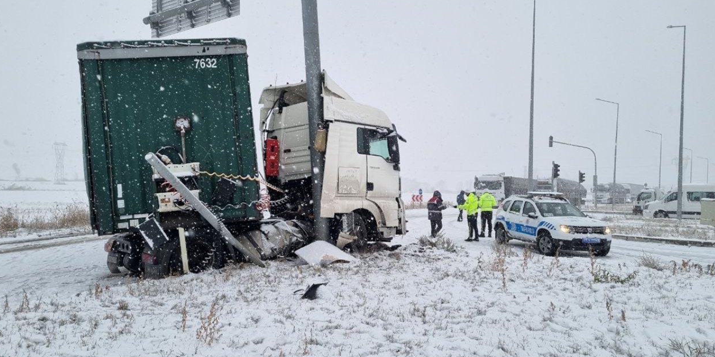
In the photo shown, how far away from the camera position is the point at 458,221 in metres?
23.3

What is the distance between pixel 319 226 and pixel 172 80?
12.1 feet

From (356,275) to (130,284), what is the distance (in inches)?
132

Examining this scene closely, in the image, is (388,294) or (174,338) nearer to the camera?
(174,338)

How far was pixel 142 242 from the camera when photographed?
7105 mm

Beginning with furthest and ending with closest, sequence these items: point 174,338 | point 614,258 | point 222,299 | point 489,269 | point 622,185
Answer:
point 622,185 > point 614,258 > point 489,269 > point 222,299 > point 174,338

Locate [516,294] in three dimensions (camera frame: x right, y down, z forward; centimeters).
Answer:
(230, 169, 622)

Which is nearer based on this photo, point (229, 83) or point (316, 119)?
point (229, 83)

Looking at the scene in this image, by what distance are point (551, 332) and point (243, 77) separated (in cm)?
573

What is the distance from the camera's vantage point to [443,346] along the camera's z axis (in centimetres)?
416

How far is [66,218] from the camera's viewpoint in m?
17.2

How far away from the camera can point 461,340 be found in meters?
4.35

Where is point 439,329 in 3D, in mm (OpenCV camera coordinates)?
(889, 1639, 4662)

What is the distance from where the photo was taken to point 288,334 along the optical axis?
4282 millimetres

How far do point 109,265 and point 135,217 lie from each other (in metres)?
1.82

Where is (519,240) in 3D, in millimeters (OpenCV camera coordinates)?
(4807, 1844, 12725)

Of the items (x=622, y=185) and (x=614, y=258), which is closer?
(x=614, y=258)

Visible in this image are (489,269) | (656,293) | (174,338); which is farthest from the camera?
(489,269)

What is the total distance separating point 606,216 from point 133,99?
95.8ft

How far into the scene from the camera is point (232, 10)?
372 inches

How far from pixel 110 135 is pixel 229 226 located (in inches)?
93.3

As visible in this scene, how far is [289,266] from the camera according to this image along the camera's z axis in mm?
7605

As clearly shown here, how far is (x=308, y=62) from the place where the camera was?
8.48 meters
